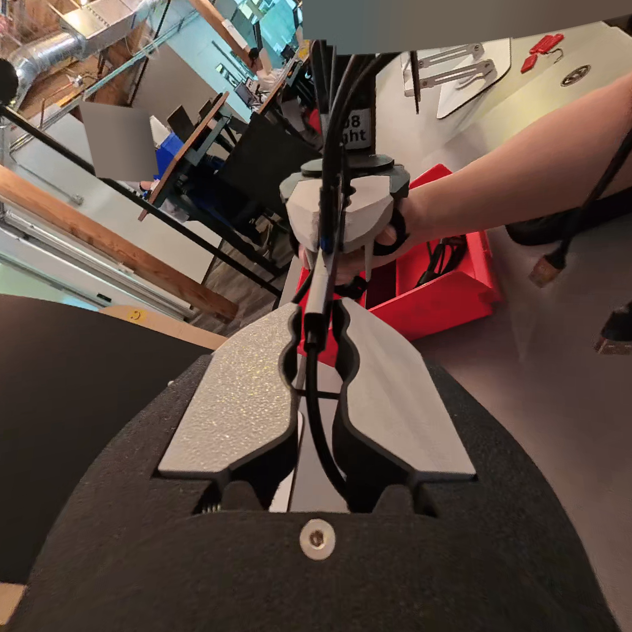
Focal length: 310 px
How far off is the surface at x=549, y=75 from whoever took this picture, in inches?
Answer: 20.3
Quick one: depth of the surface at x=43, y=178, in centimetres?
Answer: 432.0
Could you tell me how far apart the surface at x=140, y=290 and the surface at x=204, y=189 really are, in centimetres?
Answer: 232.3
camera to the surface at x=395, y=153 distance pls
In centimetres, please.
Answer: 85.4
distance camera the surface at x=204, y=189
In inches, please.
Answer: 117.3
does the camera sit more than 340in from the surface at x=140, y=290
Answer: No.
